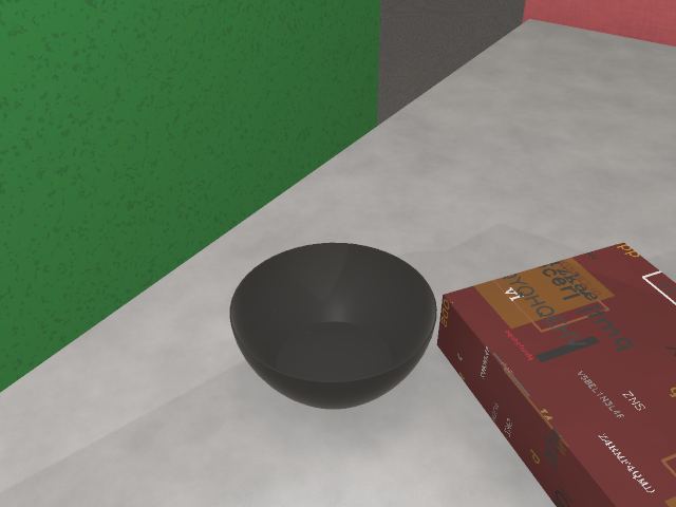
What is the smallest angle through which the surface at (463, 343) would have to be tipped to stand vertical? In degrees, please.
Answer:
0
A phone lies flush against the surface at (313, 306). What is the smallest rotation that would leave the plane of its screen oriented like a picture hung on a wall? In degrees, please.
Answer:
35
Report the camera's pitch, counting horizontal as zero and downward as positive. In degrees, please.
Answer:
37
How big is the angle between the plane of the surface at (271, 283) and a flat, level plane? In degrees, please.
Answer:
71
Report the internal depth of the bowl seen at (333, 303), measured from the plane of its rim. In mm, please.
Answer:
60
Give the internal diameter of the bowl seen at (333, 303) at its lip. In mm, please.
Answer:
146
